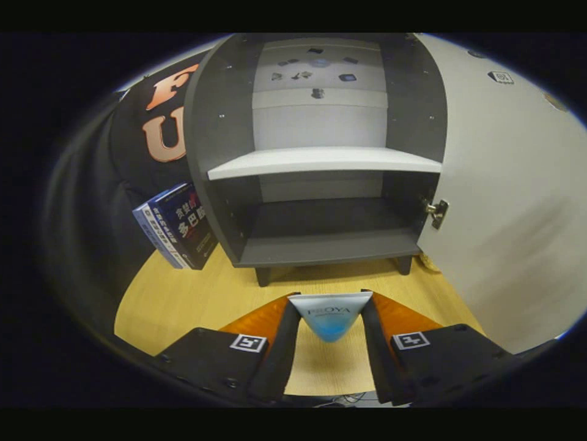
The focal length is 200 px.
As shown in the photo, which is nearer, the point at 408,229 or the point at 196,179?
the point at 196,179

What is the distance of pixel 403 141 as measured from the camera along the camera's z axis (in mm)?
408

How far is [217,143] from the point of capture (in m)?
0.312

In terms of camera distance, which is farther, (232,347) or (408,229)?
(408,229)

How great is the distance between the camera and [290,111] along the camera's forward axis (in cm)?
47.8

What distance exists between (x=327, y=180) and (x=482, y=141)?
1.534 feet

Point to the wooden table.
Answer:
[178,300]

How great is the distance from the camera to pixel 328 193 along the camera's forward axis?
624mm

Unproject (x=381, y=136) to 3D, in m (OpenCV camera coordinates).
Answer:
(0.247, -0.288, 0.502)

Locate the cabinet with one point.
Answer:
(221,122)

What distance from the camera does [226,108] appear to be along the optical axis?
31.9 centimetres

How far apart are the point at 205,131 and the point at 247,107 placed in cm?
23.1

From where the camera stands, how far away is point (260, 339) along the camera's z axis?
3.07 inches

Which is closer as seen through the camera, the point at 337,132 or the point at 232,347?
the point at 232,347

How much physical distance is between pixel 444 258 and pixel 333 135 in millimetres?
454

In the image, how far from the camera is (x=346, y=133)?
1.664ft

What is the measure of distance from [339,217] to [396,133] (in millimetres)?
310

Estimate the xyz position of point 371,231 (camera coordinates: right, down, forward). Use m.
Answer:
(0.184, 0.030, 0.448)

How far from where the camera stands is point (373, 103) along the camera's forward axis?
1.462ft
